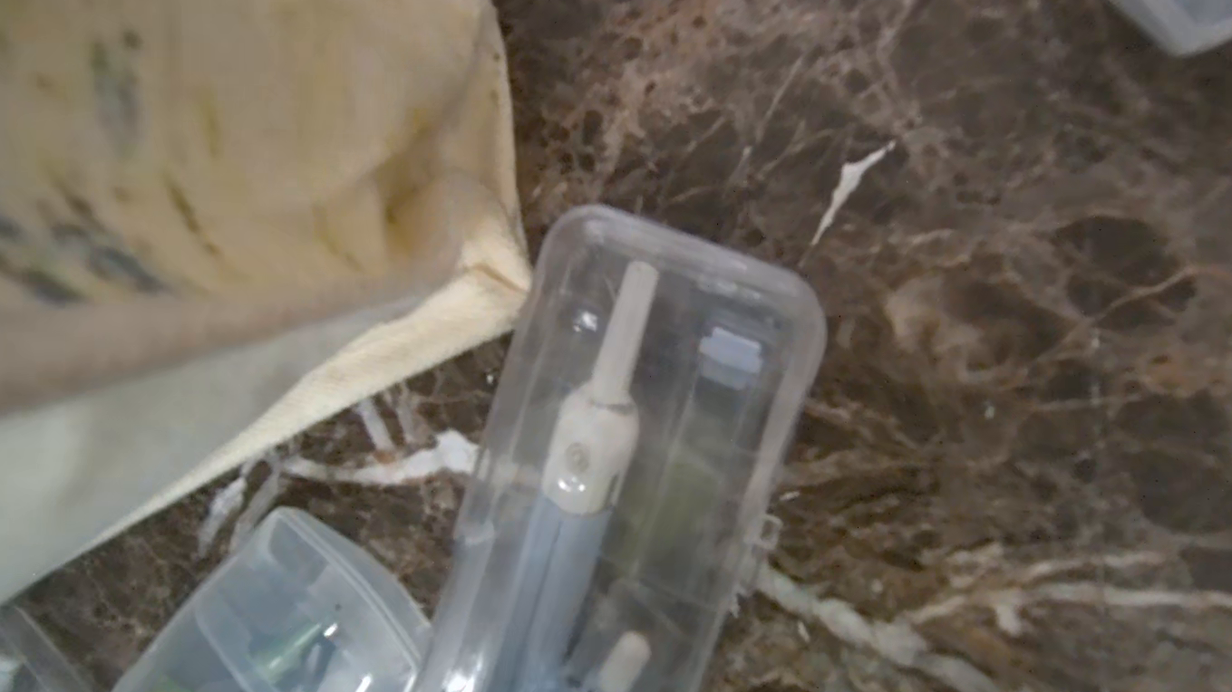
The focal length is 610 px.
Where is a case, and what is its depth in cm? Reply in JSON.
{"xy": [605, 395], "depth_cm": 9.7}
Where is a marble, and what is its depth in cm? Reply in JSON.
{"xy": [1160, 500], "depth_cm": 8.9}
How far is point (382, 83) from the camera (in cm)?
7.6
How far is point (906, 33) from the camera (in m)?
0.095
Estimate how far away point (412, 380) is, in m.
0.117
